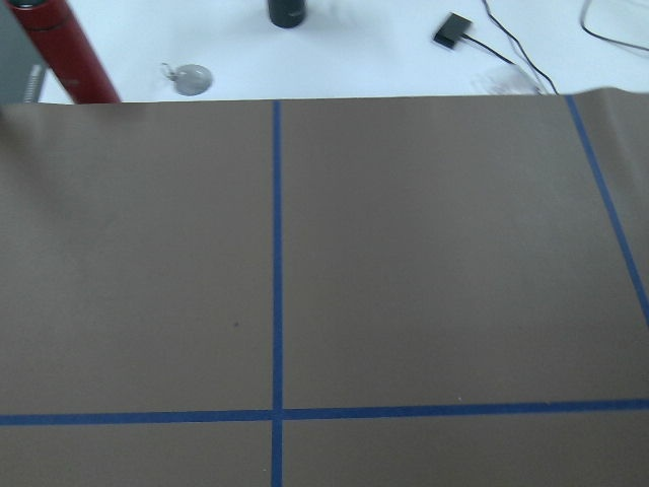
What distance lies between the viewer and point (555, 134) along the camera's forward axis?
0.610 metres

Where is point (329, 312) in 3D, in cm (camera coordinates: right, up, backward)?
(0.5, -7.2, -50.1)

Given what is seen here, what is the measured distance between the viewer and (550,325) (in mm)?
500

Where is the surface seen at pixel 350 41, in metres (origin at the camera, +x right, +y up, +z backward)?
(0.044, 0.348, -0.801)

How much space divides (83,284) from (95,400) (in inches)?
4.96

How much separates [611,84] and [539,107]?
273 mm

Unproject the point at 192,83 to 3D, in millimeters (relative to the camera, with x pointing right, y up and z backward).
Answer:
(-211, 258, -750)

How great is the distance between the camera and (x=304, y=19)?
0.821 meters

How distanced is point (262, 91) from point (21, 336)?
479mm

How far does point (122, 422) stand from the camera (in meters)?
0.451

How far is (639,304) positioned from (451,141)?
0.282 m

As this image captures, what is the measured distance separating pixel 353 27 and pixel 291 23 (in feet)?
0.351

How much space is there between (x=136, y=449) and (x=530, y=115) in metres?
0.607

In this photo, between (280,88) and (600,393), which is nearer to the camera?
(600,393)

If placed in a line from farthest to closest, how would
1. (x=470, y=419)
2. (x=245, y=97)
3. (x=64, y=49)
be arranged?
(x=245, y=97)
(x=64, y=49)
(x=470, y=419)

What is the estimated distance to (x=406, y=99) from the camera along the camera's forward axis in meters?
0.626

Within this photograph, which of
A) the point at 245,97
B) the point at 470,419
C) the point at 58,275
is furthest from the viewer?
the point at 245,97

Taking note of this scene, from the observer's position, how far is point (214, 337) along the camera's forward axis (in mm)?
488

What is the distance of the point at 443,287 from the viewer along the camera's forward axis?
51.5cm

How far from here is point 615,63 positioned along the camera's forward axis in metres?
0.817

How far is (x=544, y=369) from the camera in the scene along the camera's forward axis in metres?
0.479

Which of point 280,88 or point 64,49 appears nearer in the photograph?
point 64,49

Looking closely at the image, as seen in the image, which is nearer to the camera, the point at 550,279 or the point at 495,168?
the point at 550,279
